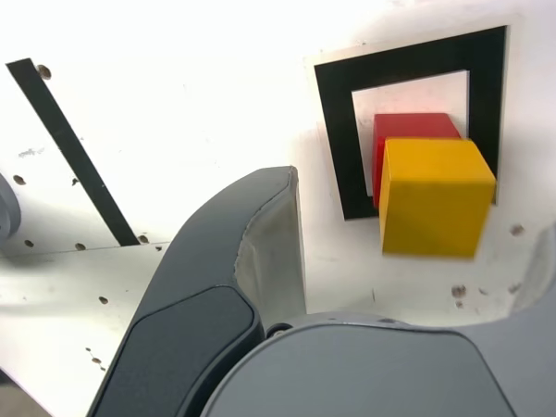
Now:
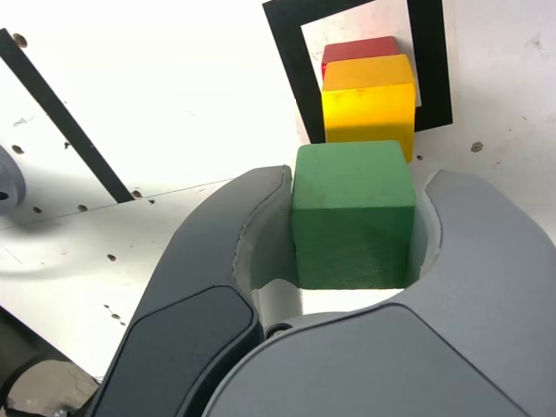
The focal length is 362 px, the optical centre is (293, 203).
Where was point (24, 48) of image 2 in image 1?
[47, 80]
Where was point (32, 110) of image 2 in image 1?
[43, 143]
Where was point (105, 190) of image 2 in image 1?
[109, 231]
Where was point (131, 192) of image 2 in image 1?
[138, 236]
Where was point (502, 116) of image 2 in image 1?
[549, 202]
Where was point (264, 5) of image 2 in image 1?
[316, 66]
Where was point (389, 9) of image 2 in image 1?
[447, 87]
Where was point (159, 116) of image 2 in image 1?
[182, 164]
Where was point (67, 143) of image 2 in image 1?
[76, 179]
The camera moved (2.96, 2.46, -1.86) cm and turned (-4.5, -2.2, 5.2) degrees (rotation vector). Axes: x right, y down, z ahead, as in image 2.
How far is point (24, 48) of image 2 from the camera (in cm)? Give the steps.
Match in image 1: (47, 80)
Lens distortion: small
Without the rotation = (47, 80) rotated by (4.5, 2.2, -5.2) degrees = (49, 74)
Disparity in y = 74 - 48 = 26 px
Pixels from centre = 74 - 203 = -129 px
Depth = (focal length × move down - pixels from centre × move ahead) / disparity = (362 × 2.46 - (-129) × (-1.86)) / 26 = (890.52 - 239.94) / 26 = 650.58 / 26 = 25.0 cm
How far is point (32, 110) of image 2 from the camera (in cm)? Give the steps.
Match in image 1: (43, 143)
Lens distortion: small
Without the rotation = (43, 143) rotated by (4.5, 2.2, -5.2) degrees = (54, 138)
Disparity in y = 138 - 110 = 28 px
Pixels from centre = 138 - 203 = -65 px
Depth = (focal length × move down - pixels from centre × move ahead) / disparity = (362 × 2.46 - (-65) × (-1.86)) / 28 = (890.52 - 120.9) / 28 = 769.62 / 28 = 27.5 cm
